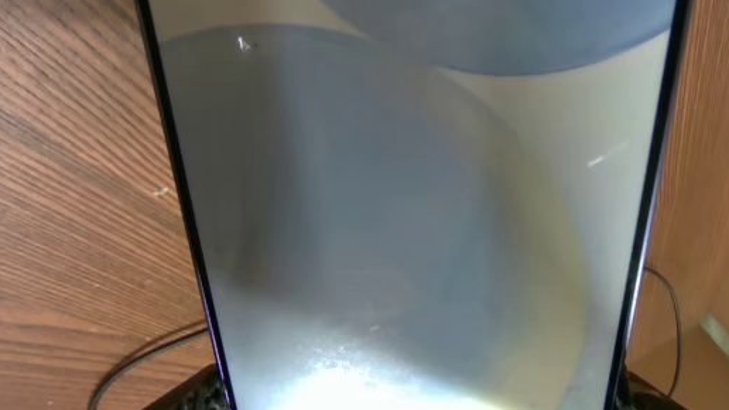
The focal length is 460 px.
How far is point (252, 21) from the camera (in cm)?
6.2
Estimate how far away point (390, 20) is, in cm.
6.2
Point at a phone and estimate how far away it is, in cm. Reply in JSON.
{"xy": [416, 115], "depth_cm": 6.7}
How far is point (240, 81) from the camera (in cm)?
6.5
